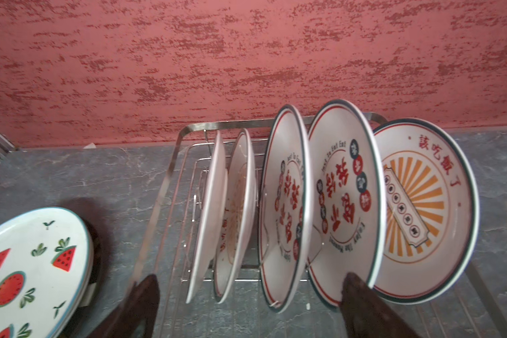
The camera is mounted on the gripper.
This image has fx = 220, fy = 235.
Determine whether the dish rack @ (x=205, y=331) must be displaced right or left in the image frame to align with the gripper.
A) right
B) left
A)
Compared with the white watermelon-printed plate @ (x=5, y=298), is the plain white plate @ (x=216, y=179) on the right or the left in the picture?
A) right
B) left
A)
robot gripper, reach the white watermelon-printed plate @ (x=5, y=298): which vertical image direction?
A) down
B) up
A)
Assuming the plain white plate @ (x=216, y=179) stays put, should the dish rack @ (x=205, y=331) be carried down or up in the picture to reach it?
A) down
B) up
B)
